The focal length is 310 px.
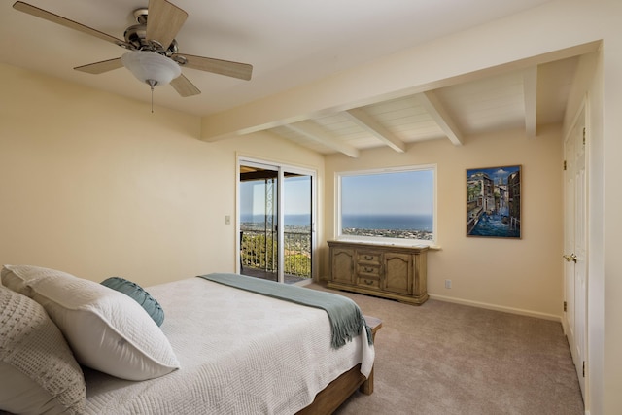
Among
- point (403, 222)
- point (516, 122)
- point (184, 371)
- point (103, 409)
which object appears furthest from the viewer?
point (403, 222)

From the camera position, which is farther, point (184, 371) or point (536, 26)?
point (536, 26)

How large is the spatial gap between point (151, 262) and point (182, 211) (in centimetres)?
65

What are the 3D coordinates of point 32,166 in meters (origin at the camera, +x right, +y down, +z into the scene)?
(-2.30, -0.34, 2.53)

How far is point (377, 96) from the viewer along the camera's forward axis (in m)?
2.30

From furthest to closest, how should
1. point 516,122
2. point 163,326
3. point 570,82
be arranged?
1. point 516,122
2. point 570,82
3. point 163,326

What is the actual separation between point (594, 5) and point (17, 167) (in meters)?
3.95

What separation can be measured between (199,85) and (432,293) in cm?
402

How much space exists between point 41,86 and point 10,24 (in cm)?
78

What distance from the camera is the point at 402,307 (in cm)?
408

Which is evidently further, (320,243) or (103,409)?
(320,243)

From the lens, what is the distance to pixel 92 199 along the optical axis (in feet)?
9.37

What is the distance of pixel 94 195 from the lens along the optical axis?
287 centimetres

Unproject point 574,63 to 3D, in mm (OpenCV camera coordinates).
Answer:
(1915, -1044, 2225)

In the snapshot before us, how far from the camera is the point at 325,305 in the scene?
6.52 feet

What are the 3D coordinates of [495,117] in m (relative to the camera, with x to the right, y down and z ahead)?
(2.09, -1.03, 3.48)

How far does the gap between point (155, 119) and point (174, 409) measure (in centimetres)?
301

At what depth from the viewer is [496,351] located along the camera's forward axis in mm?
2818

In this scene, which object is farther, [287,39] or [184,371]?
[287,39]

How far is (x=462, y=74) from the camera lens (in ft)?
6.32

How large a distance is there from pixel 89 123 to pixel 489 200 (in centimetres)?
461

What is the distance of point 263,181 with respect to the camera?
467 cm

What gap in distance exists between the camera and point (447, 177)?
4.37 m
